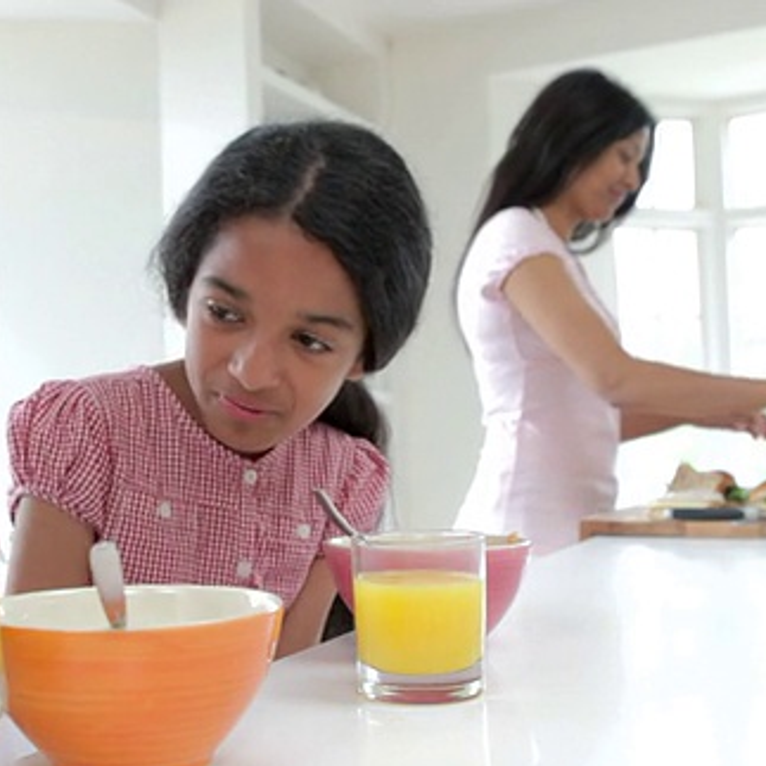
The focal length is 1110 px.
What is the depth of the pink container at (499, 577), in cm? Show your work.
Edge pixels: (326, 560), (529, 557)
Actual size ≈ 15.4 cm
Size in the image = sqrt((529 - 326)^2 + (560 - 557)^2) = 203 px
Depth = focal length * actual size / size in the image = 1110 * 15.4 / 203 = 84.2 cm
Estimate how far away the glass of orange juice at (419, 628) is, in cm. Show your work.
Edge pixels: (420, 532), (420, 703)
Actual size ≈ 11.0 cm
Size in the image = 703 - 532 = 171 px
Depth = focal length * actual size / size in the image = 1110 * 11.0 / 171 = 71.4 cm
